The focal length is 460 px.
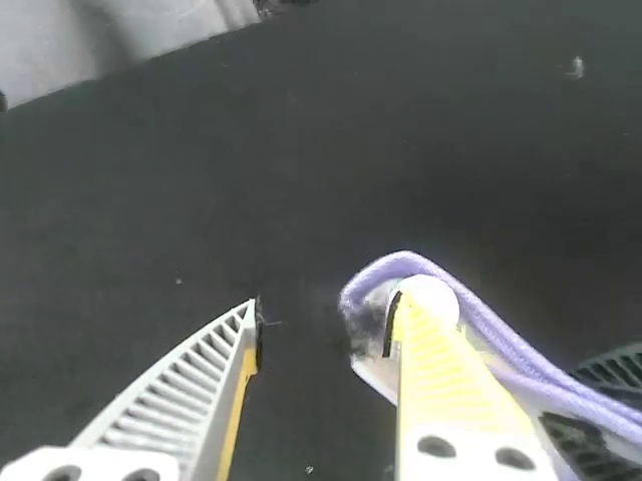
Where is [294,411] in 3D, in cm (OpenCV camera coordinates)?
(-0.9, 12.4, 32.3)

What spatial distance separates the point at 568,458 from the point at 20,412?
1.180ft

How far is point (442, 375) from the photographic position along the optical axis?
9.4cm

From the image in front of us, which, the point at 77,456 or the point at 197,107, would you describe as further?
the point at 197,107

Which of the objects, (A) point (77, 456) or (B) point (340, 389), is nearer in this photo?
(A) point (77, 456)

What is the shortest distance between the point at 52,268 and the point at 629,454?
0.39 meters

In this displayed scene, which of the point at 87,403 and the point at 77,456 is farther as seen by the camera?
the point at 87,403

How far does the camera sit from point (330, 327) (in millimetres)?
342

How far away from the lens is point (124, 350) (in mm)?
347

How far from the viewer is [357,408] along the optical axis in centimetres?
32.0

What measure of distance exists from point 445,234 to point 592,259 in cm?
10.8

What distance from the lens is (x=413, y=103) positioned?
40.9cm

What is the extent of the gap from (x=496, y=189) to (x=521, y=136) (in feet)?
0.19

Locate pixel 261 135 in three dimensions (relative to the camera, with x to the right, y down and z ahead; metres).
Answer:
(-0.042, -0.091, 0.409)

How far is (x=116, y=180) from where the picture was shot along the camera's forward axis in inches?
15.82

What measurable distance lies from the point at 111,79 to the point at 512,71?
14.84 inches

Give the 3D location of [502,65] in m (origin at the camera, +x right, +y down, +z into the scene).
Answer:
(0.177, -0.156, 0.415)

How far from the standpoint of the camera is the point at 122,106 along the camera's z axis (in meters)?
0.43

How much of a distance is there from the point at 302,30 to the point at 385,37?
8.2 cm

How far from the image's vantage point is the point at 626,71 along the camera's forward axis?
0.40 metres

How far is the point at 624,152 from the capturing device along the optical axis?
374 millimetres
